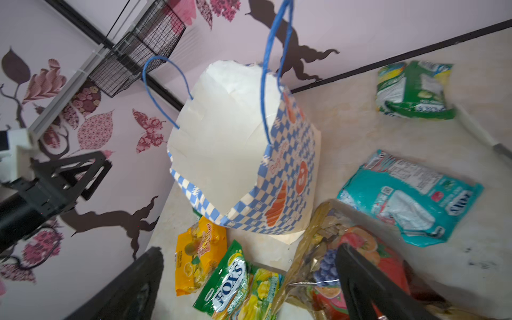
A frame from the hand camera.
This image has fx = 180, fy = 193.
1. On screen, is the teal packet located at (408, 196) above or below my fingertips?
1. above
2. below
1
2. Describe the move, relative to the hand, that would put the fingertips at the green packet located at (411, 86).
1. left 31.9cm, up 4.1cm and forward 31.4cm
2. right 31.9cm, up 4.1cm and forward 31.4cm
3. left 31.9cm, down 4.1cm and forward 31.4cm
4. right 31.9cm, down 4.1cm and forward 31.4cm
2
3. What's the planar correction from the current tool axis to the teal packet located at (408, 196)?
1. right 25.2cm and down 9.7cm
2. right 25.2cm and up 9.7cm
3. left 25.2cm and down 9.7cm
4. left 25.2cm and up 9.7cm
1
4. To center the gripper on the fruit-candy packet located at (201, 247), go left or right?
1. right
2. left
2
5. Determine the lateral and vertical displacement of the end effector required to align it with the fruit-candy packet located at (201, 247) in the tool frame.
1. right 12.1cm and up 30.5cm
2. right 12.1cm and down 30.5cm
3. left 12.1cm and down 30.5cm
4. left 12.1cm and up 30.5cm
3
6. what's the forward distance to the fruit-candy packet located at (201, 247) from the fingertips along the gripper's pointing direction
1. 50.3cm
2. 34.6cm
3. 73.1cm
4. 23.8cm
4
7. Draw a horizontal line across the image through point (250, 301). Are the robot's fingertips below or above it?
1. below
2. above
2
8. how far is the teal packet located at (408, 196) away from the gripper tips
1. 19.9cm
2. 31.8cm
2
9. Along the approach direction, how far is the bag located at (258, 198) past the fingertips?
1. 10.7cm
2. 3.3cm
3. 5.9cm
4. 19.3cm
1
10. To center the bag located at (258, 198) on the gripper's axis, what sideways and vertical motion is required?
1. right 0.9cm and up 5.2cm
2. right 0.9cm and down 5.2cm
2
